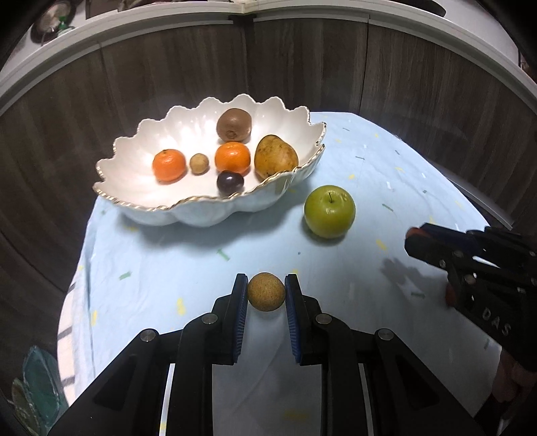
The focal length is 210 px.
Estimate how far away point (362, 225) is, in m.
0.200
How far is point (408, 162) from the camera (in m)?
0.281
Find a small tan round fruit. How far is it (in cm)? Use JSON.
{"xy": [266, 291], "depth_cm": 10.8}
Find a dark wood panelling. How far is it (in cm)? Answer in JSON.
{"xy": [302, 67], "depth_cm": 43.9}
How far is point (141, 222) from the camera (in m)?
0.153
